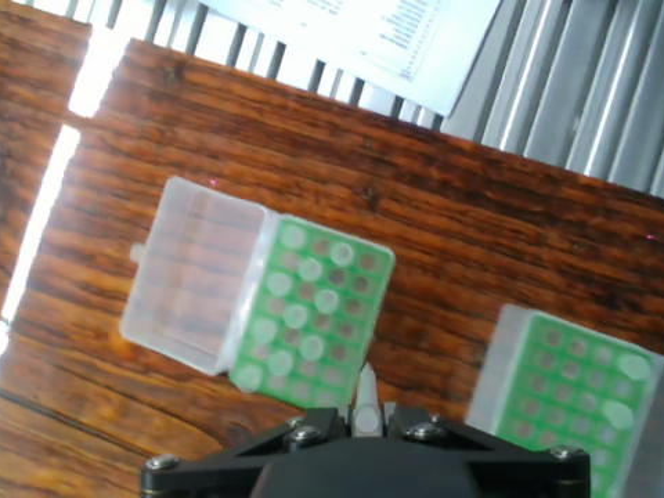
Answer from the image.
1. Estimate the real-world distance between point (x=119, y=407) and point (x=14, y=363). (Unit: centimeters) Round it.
11 cm
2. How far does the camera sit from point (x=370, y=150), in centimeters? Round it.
58 cm
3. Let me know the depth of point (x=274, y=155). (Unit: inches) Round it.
23 in
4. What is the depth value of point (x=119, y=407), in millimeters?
601 mm
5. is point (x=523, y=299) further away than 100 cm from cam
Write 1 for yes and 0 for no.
0
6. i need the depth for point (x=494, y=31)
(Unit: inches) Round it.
22 in
